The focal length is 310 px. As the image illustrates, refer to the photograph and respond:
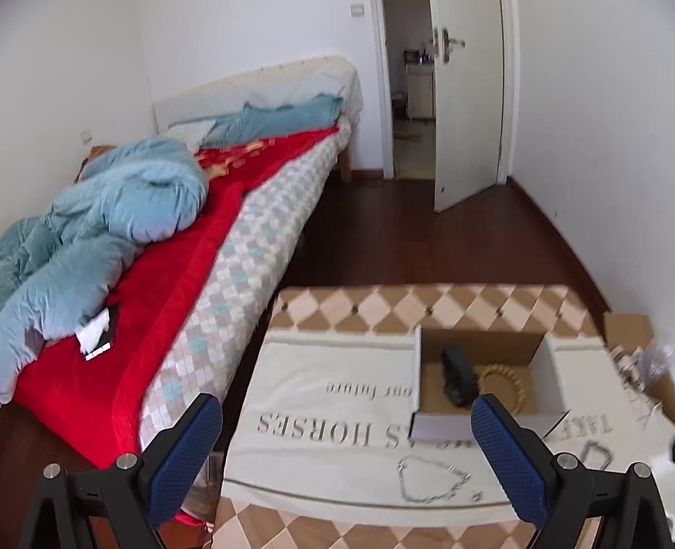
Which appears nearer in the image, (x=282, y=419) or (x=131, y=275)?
(x=282, y=419)

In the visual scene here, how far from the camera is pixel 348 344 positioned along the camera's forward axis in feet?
1.480

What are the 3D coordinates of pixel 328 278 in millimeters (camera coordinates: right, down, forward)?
(-38, 15, 1335)

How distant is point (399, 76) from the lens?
12.984 feet

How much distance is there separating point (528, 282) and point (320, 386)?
46.57 inches

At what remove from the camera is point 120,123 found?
1.678 metres

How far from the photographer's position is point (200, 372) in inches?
16.85

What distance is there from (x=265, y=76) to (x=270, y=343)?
6.625 ft

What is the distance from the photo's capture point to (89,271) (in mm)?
495

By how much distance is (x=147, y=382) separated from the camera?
1.209ft

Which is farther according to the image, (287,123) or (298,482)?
(287,123)

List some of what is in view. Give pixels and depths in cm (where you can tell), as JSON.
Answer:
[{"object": "pale cloth", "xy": [323, 417], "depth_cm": 35.7}, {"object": "beaded wooden bracelet", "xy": [501, 379]}]

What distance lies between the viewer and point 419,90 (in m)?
4.015

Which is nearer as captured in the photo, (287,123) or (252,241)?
(252,241)

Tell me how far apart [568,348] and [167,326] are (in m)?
0.654

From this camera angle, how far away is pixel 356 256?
4.741 ft

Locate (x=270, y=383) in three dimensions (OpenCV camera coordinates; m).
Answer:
(-0.095, 0.151, 0.408)

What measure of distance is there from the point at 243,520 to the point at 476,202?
6.624ft
